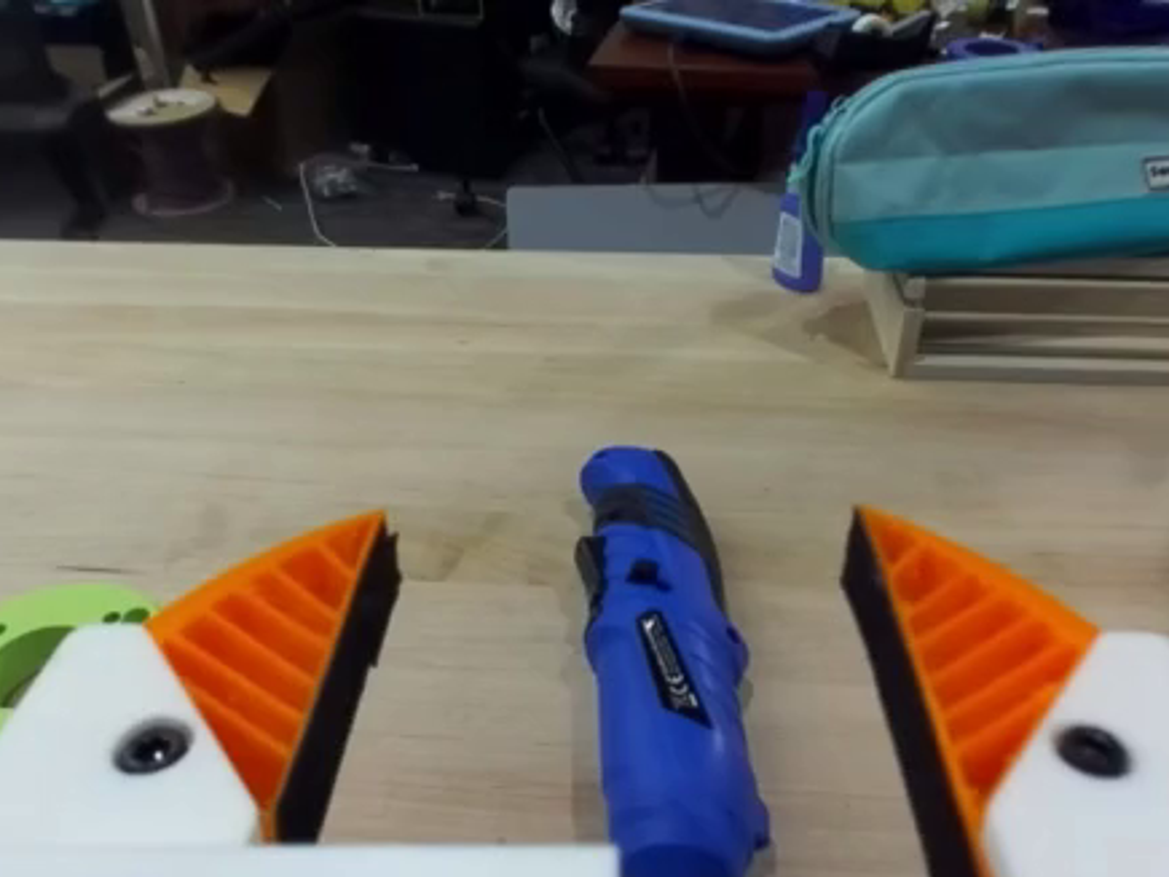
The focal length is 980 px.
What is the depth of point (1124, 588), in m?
0.40
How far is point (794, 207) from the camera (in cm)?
58.5
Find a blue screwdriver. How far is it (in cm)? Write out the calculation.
Pixel: (666, 653)
Edge pixels: (598, 714), (736, 696)
Size in the image = sqrt((736 - 598)^2 + (714 - 696)^2) = 139 px
Real size: about 4.5 cm
Distance from the camera = focal length * real size / size in the image = 980 * 4.5 / 139 = 31.7 cm
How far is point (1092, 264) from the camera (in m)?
0.51
